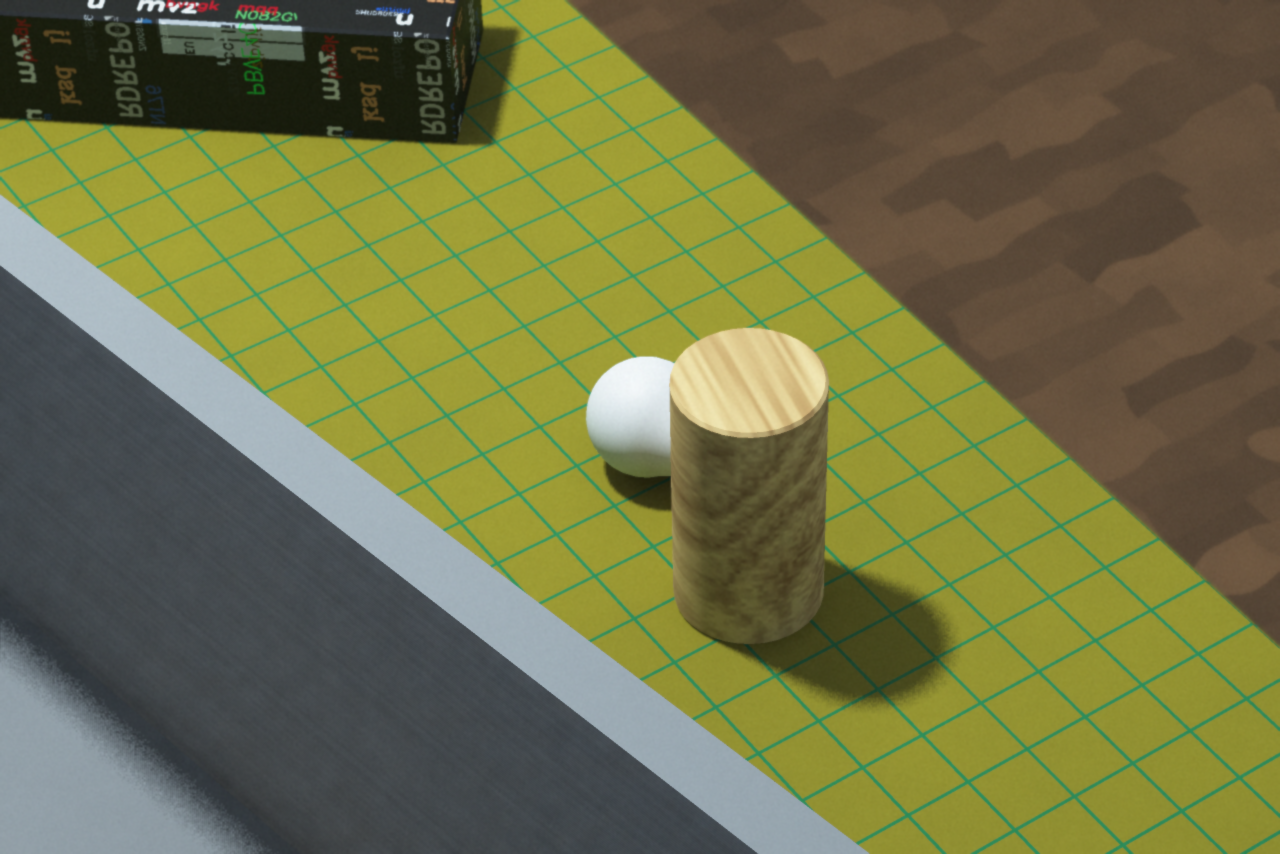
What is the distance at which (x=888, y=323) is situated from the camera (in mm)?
824

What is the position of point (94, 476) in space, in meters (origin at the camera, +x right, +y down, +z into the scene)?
(-0.110, 0.010, 0.684)

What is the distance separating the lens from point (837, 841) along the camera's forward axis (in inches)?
21.91

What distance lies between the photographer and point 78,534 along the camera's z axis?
27.82 inches

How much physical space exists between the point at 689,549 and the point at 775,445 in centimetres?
4.1

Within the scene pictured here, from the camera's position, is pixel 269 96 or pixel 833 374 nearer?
pixel 833 374

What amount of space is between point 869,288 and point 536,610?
0.259 metres

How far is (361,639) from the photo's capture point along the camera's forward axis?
2.060 ft

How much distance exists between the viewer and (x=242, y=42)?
86.1 cm

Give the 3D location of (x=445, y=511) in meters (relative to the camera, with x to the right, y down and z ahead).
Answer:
(-0.045, 0.019, 0.781)

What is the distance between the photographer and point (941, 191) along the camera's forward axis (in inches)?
84.44

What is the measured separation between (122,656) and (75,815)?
35mm

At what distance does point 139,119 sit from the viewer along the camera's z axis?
34.77 inches

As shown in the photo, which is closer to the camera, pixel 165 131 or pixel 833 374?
pixel 833 374

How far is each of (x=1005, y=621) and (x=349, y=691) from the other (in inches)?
6.88

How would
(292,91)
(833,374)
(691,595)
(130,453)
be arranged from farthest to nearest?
(292,91) → (833,374) → (691,595) → (130,453)

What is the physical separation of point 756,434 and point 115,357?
0.138m

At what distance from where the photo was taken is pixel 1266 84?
2.216 m

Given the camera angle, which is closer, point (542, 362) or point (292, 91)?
point (542, 362)

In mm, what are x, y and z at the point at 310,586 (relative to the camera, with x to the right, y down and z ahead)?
(-62, 30, 633)

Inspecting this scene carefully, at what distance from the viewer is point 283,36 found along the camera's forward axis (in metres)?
0.858

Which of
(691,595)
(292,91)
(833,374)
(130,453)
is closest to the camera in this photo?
(130,453)

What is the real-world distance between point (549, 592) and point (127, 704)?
0.097m
